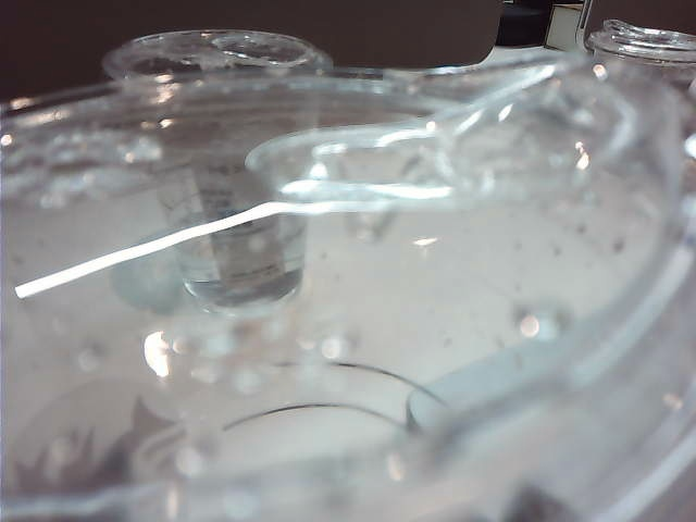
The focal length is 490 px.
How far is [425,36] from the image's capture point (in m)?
0.62

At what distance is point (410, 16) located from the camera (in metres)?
0.60

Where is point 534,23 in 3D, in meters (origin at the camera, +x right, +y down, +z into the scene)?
(0.325, -0.438, 0.909)

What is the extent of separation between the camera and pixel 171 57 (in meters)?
0.20

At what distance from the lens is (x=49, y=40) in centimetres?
42.1

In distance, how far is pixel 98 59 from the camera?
45.0 cm

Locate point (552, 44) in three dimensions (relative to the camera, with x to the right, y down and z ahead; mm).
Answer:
(353, -394, 895)

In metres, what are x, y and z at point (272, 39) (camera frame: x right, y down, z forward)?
(-0.039, -0.102, 0.226)

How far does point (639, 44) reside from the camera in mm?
391

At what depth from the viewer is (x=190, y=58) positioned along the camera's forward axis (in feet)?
0.66

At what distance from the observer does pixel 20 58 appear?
41.7cm

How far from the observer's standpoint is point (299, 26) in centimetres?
53.2
